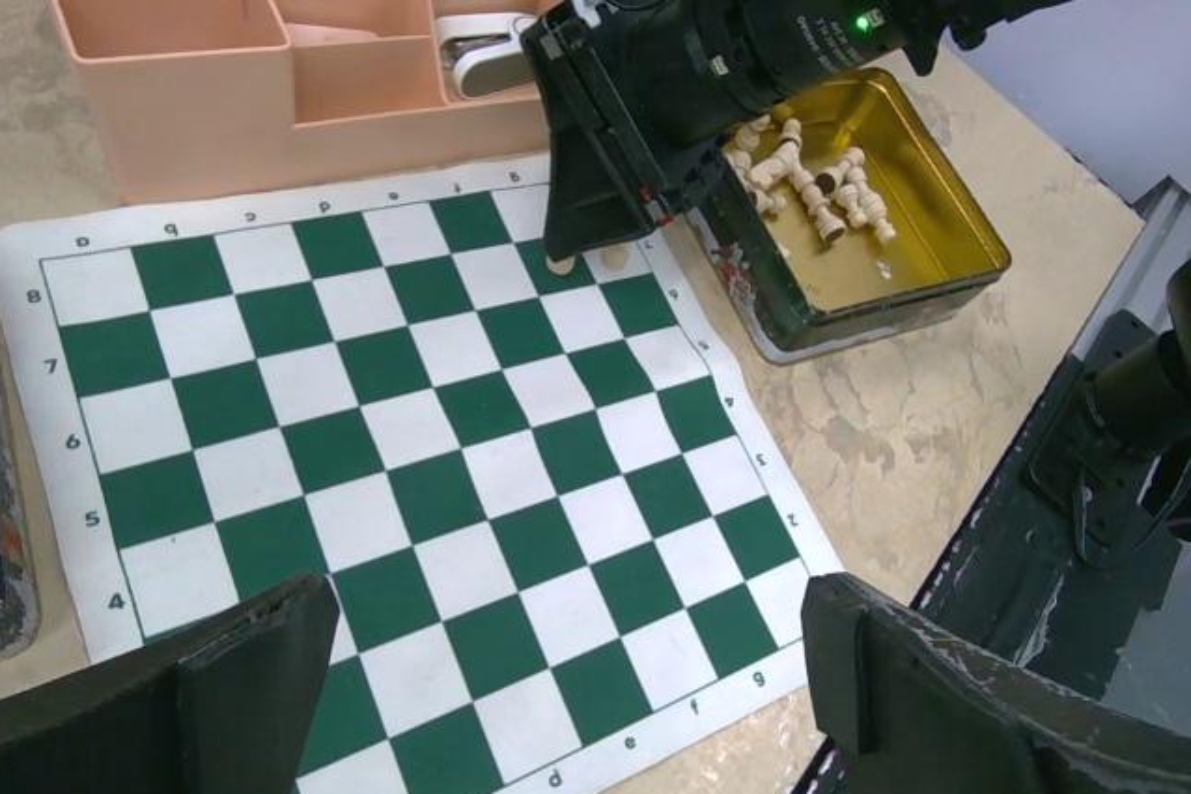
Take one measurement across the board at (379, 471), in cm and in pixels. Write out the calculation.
True span ≈ 33.7 cm
Opposite edges: (83, 626), (699, 305)
Apparent span = √((699 − 83)² + (626 − 305)²) = 695 px
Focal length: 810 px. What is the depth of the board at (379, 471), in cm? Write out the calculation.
Distance from the camera = focal length × true span / apparent span = 810 × 33.7 / 695 = 39.3 cm
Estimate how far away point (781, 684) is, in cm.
39.0
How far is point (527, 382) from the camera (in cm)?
41.3
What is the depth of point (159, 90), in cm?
33.6
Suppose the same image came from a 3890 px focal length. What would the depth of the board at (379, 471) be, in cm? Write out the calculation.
Distance from the camera = focal length × true span / apparent span = 3890 × 33.7 / 695 = 188.6 cm
